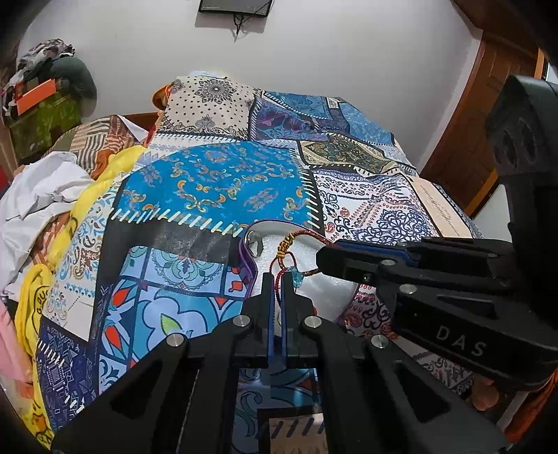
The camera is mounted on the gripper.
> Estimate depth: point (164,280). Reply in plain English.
Depth: 0.144 m.
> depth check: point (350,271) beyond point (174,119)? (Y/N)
N
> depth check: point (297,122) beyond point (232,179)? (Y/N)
Y
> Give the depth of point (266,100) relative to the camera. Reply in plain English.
0.546 m.
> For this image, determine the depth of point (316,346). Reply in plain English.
Somewhere near 0.070 m.
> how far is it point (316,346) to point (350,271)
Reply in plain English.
My estimate is 0.052 m.
